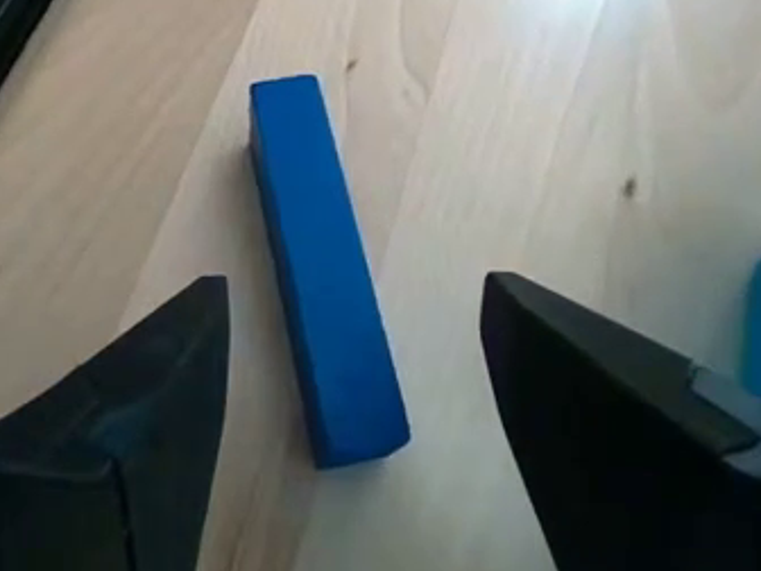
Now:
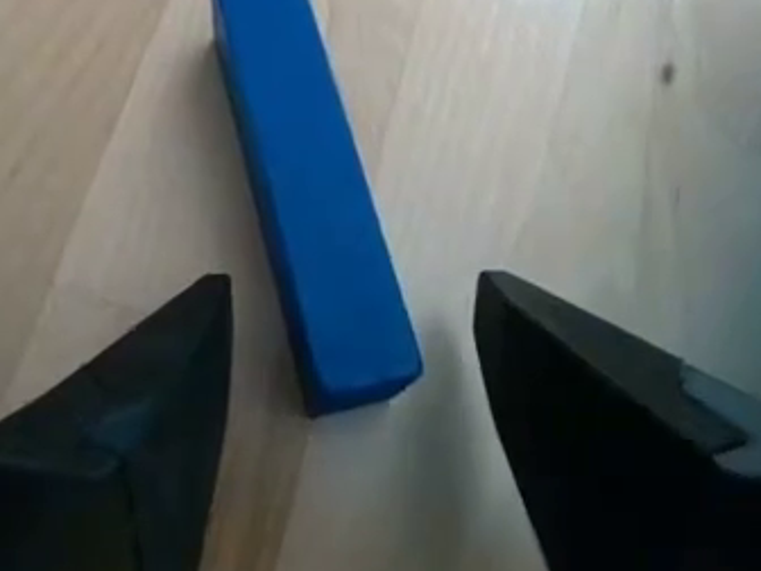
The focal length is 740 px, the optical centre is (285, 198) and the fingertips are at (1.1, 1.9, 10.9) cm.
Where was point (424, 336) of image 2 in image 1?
[412, 409]
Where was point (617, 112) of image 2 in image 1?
[584, 220]
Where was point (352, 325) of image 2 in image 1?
[353, 390]
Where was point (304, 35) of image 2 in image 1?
[325, 153]
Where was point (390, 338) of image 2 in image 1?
[384, 406]
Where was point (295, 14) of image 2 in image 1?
[318, 136]
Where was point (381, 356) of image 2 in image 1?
[377, 421]
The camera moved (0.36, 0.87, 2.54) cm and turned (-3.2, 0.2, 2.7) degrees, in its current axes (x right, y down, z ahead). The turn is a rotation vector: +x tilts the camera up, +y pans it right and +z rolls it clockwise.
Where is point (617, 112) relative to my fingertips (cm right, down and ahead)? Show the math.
Same point in image 1: (584, 220)
Lens distortion: small
With the camera's turn undone = (584, 220) rotated by (3.2, -0.2, -2.7) degrees = (581, 165)
Parallax in y = 165 − 112 = 53 px
Pixels from centre = 165 − 198 = -33 px
Depth = (focal length × move down − pixels from centre × move ahead) ÷ parallax = (740 × 0.87 − (-33) × 2.54) ÷ 53 = (643.8 − (-83.82)) ÷ 53 = 727.62 ÷ 53 = 13.7 cm
Right of the camera = (x − centre x) × depth ÷ focal length = (617 − 285) × 13.7 ÷ 740 = 6.1 cm
Down from the camera = (y − centre y) × depth ÷ focal length = (112 − 198) × 13.7 ÷ 740 = -1.6 cm
From the fingertips = (right, down, depth) − fingertips = (6.1, -1.6, 13.7) − (1.1, 1.9, 10.9) = (5.0, -3.5, 2.8) cm
Between the fingers? no
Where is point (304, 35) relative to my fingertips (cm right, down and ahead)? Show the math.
Same point in image 1: (325, 153)
Lens distortion: small
With the camera's turn undone = (325, 153) rotated by (3.2, -0.2, -2.7) degrees = (319, 110)
Parallax in y = 110 − 35 = 75 px
Pixels from centre = 110 − 198 = -88 px
Depth = (focal length × move down − pixels from centre × move ahead) ÷ parallax = (740 × 0.87 − (-88) × 2.54) ÷ 75 = (643.8 − (-223.52)) ÷ 75 = 867.32 ÷ 75 = 11.6 cm
Right of the camera = (x − centre x) × depth ÷ focal length = (304 − 285) × 11.6 ÷ 740 = 0.3 cm
Down from the camera = (y − centre y) × depth ÷ focal length = (35 − 198) × 11.6 ÷ 740 = -2.6 cm
From the fingertips = (right, down, depth) − fingertips = (0.3, -2.6, 11.6) − (1.1, 1.9, 10.9) = (-0.8, -4.5, 0.7) cm
Between the fingers? no
